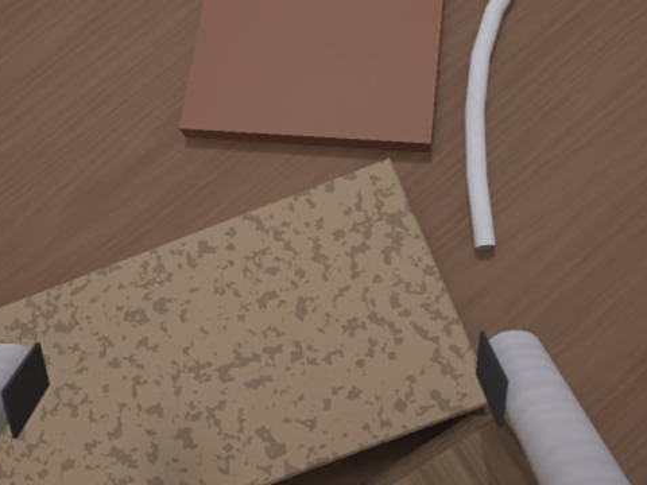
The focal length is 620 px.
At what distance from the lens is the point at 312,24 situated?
21.4 centimetres

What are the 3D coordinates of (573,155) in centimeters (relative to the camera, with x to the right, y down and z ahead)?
(7.9, -2.8, 19.9)

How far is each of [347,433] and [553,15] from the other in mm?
155

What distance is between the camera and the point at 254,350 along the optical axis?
17.0 cm

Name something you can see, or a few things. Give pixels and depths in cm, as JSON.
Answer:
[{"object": "tile", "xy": [316, 73], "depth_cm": 20.9}, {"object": "box", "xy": [236, 349], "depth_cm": 17.0}]

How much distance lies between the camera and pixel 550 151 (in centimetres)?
20.0

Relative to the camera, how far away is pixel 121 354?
0.174 m

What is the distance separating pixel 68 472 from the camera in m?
0.166

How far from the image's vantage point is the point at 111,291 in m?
0.179

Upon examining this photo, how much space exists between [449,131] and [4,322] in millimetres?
151

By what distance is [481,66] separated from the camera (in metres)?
0.204

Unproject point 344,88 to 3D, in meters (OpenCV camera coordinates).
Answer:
(0.007, -0.051, 0.206)

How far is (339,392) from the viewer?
0.540 feet

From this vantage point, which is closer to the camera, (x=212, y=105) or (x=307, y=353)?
(x=307, y=353)

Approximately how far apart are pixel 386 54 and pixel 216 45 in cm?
6.0

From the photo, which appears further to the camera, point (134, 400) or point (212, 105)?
point (212, 105)

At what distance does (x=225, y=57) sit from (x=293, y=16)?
0.027 meters

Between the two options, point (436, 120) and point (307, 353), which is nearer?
point (307, 353)
